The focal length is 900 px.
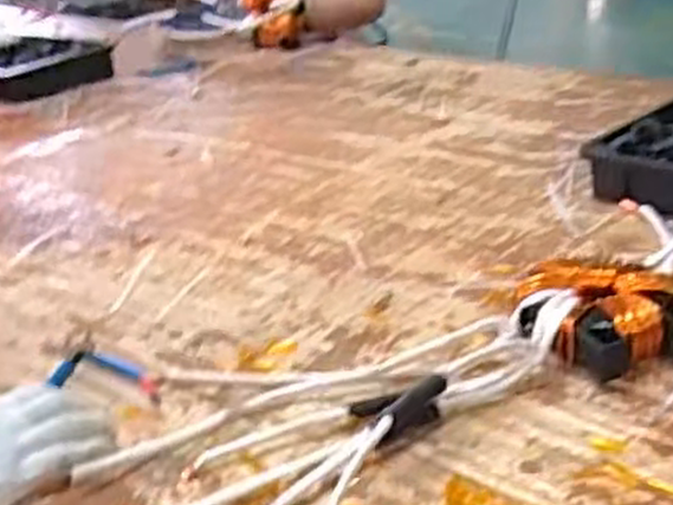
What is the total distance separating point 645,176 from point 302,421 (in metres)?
0.485

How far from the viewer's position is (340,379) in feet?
2.471

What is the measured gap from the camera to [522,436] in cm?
66.0

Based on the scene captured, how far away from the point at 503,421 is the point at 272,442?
178 mm

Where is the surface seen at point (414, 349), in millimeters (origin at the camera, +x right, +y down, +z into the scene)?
(68, 85, 773)

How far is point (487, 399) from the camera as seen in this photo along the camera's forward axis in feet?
2.301

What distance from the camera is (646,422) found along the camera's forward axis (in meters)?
0.652

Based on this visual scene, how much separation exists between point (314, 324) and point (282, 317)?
3.6cm

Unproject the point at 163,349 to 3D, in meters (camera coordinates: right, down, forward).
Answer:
(-0.157, 0.090, 0.834)

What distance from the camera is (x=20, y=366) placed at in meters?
0.847

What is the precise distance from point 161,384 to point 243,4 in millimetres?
1198

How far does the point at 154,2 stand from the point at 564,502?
175.1 centimetres

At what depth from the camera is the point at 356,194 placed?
111.6cm

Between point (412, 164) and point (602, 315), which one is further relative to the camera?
point (412, 164)

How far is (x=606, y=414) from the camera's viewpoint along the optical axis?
0.669 m

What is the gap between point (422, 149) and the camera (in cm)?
122.2

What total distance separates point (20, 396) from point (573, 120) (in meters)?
0.832

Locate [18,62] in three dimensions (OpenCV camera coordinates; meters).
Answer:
(-0.573, -0.340, 1.729)

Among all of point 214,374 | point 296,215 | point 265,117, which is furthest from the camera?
point 265,117

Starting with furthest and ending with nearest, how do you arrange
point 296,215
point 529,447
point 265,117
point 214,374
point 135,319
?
point 265,117 > point 296,215 > point 135,319 > point 214,374 > point 529,447

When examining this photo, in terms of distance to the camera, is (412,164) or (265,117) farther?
(265,117)

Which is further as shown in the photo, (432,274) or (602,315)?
(432,274)

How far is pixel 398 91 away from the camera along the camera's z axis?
1.454 meters
